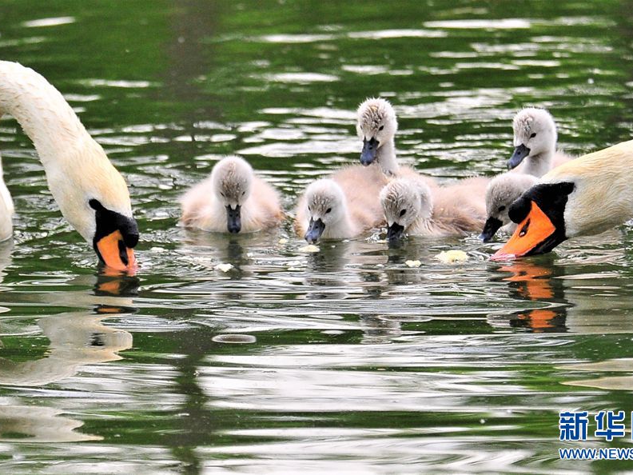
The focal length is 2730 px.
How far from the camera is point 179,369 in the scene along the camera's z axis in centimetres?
1206

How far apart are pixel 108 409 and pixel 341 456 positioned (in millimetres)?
1488

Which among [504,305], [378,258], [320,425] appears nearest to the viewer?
[320,425]

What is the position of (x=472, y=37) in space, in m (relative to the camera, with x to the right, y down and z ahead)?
(1.74, -2.23, 30.49)

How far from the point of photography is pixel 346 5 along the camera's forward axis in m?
35.3

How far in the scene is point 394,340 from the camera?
12.8 meters

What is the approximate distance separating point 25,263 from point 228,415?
250 inches

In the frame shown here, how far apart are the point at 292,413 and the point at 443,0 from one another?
2514 cm

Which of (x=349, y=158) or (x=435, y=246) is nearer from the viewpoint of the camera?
(x=435, y=246)

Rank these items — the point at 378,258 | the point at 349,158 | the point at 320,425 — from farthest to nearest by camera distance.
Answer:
the point at 349,158
the point at 378,258
the point at 320,425

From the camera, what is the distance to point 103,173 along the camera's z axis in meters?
15.0

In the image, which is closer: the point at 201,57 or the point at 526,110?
the point at 526,110

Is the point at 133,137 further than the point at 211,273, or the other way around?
the point at 133,137

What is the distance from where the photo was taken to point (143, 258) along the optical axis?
666 inches

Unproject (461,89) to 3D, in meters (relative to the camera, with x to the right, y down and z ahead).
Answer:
(1.35, -1.38, 25.50)

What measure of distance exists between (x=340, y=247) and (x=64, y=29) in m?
14.9

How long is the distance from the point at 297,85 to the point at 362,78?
0.79m

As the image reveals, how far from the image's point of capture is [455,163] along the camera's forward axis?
21548 millimetres

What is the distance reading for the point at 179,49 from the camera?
99.5ft

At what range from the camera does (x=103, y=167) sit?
595 inches

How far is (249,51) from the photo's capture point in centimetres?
2997

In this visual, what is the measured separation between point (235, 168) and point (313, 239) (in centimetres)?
106

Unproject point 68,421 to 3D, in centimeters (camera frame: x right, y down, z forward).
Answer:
(-98, 73, 1078)
